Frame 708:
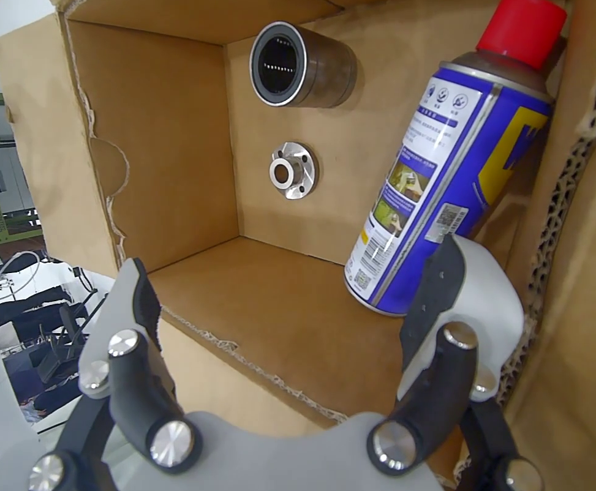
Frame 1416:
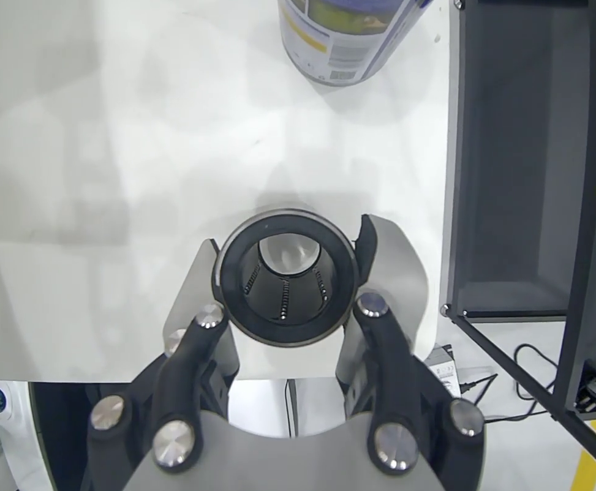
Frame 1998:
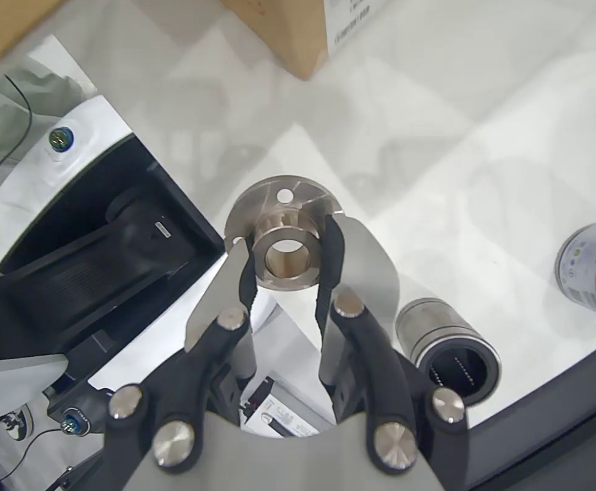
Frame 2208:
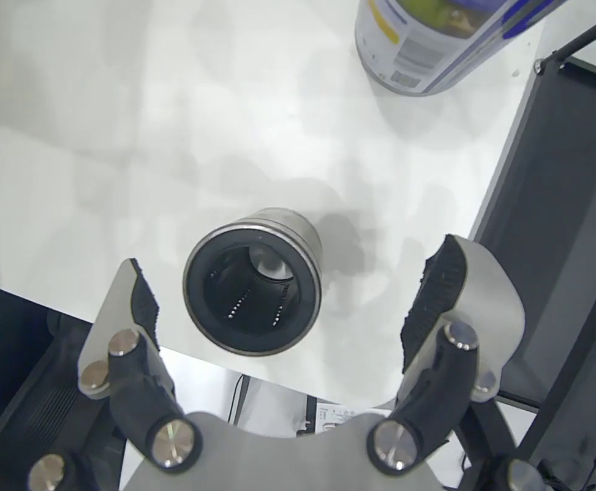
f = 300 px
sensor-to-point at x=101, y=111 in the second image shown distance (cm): 17
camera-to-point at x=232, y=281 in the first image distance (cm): 25
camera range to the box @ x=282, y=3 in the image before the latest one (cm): 13
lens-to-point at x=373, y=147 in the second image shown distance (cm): 17
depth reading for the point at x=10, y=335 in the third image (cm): 46
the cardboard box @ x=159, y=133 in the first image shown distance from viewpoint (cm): 23
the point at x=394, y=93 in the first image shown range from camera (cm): 19
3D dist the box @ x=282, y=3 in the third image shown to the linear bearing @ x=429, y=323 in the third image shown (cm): 21
